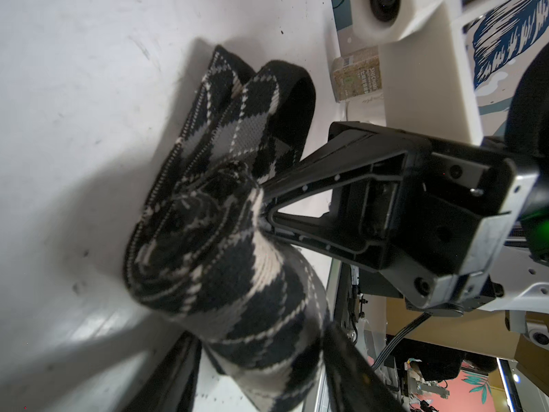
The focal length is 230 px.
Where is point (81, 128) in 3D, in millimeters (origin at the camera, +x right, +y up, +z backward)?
(-55, 21, -62)

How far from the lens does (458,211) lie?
101 mm

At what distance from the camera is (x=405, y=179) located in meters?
0.107

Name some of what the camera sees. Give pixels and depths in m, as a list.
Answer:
- table (41, 143): 0.055 m

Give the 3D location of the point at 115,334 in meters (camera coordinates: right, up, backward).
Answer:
(-0.052, -0.039, -0.074)

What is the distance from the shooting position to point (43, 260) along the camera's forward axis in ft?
0.187

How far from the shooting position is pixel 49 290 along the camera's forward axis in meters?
0.059

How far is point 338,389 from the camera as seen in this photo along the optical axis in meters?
0.083

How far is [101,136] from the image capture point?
0.067 m

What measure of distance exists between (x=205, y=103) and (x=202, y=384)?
119 mm

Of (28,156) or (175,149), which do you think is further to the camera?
(175,149)

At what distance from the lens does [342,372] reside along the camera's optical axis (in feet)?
0.250

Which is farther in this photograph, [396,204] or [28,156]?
[396,204]

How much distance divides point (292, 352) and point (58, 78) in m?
0.105

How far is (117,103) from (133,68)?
14 millimetres

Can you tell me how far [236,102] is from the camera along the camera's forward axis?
10.5 centimetres

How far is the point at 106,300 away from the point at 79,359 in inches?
0.61

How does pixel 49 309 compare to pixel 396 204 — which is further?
pixel 396 204
